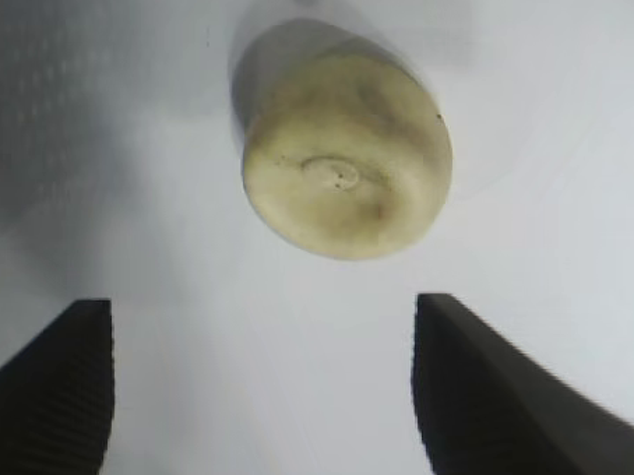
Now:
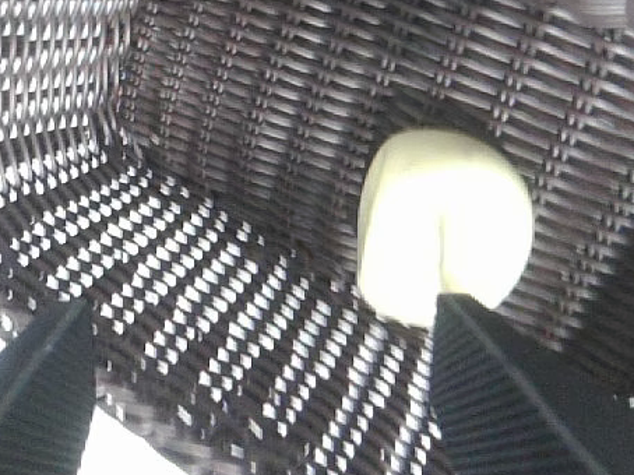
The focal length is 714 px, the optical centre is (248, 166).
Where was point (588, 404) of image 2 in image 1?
on the gripper
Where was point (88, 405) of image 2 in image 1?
on the gripper
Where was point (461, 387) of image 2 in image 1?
on the gripper
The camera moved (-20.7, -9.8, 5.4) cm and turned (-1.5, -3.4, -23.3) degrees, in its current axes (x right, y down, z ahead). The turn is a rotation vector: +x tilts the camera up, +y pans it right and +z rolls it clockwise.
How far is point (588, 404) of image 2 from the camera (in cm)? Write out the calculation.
In image 1: it moves with the camera, so can't triangulate
Depth by eye ≈ 8.3 cm
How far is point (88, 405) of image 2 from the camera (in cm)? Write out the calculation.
In image 1: it moves with the camera, so can't triangulate
Depth by eye ≈ 11.7 cm
